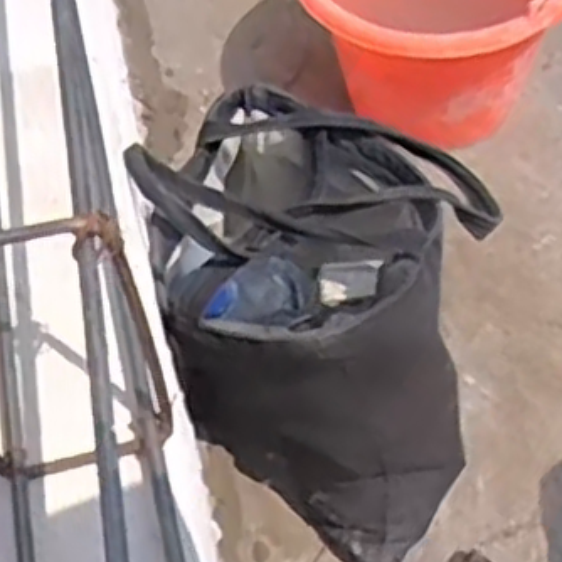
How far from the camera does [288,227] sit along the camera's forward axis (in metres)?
0.66

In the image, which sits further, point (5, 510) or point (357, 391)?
point (357, 391)

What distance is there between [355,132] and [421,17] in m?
0.43

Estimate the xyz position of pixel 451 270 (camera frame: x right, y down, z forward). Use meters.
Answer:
(0.163, -0.010, 0.981)

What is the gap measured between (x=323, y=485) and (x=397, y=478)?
2.31 inches

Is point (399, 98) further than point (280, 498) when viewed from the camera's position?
Yes

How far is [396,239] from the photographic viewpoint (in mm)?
618

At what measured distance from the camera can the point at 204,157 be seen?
2.380ft

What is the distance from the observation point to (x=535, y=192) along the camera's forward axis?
1.04 metres

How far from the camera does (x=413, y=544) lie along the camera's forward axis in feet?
2.68

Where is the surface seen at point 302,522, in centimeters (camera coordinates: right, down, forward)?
(1.7, 19.7, 84.9)

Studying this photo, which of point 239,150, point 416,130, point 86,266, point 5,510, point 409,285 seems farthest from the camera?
point 416,130

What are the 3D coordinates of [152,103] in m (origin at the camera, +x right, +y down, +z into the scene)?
(-0.131, -0.182, 1.076)

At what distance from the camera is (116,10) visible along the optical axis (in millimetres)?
1121

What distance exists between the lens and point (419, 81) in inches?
38.80

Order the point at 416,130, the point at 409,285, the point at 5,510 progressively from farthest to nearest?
the point at 416,130 > the point at 409,285 > the point at 5,510

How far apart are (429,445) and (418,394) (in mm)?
63

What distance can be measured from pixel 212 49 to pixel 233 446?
19.37 inches

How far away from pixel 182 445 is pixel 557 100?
1.866 feet

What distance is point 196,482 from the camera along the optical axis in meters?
0.81

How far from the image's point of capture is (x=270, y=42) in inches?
46.03

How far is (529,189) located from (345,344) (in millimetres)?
487

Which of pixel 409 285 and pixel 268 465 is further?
pixel 268 465
